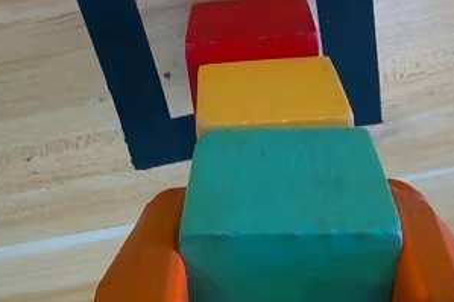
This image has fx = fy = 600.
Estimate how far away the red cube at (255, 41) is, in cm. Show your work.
Actual size ≈ 3.9 cm
Endpoints: (185, 55), (315, 30)
Apparent size = sqrt((315 - 185)^2 + (55 - 30)^2) = 132 px
Depth = focal length * actual size / apparent size = 600 * 3.9 / 132 = 17.7 cm
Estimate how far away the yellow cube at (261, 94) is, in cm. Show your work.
Actual size ≈ 3.8 cm
Endpoints: (197, 99), (341, 90)
Apparent size = sqrt((341 - 197)^2 + (99 - 90)^2) = 144 px
Depth = focal length * actual size / apparent size = 600 * 3.8 / 144 = 15.8 cm
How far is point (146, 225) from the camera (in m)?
0.123
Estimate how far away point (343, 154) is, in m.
0.126
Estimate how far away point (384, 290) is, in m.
0.116
